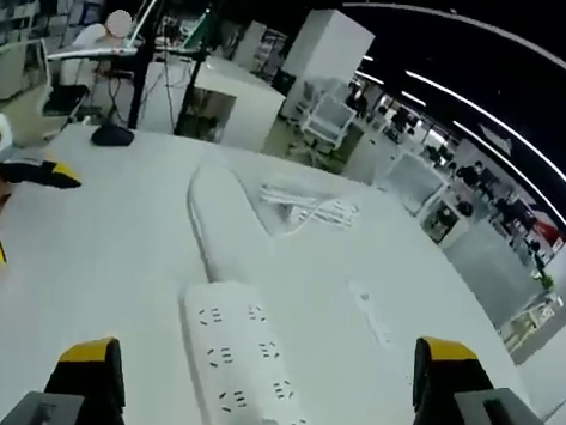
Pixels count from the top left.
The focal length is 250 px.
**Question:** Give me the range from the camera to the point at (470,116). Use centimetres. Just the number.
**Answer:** 329.9

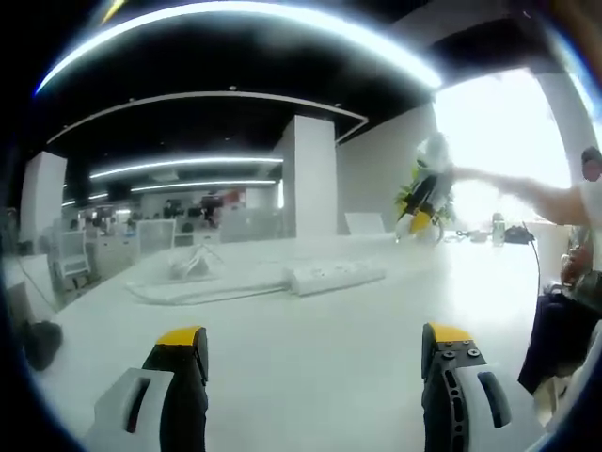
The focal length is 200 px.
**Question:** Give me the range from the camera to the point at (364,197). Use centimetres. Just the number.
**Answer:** 320.3

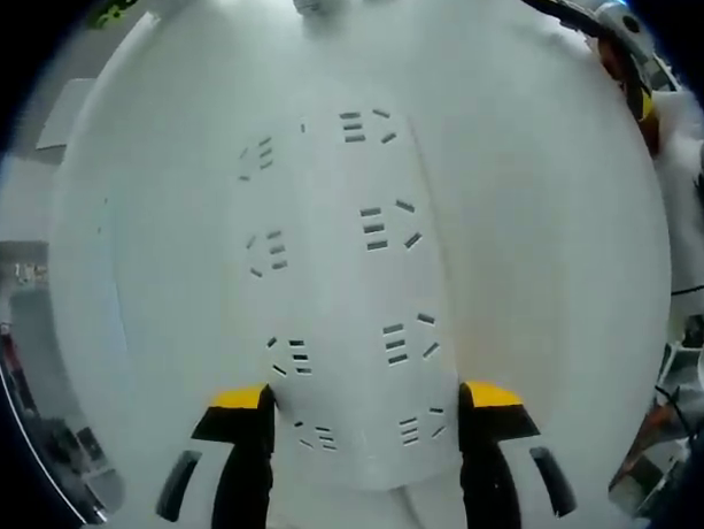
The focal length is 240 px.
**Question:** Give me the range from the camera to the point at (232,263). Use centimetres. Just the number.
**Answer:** 13.0

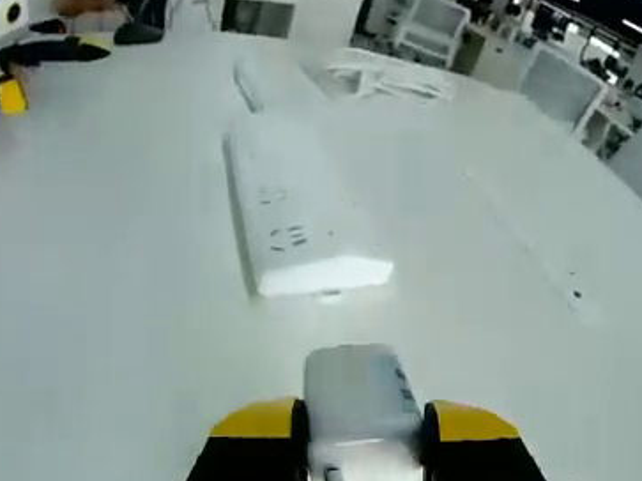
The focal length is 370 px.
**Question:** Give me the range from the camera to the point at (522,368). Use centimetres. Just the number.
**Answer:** 23.8

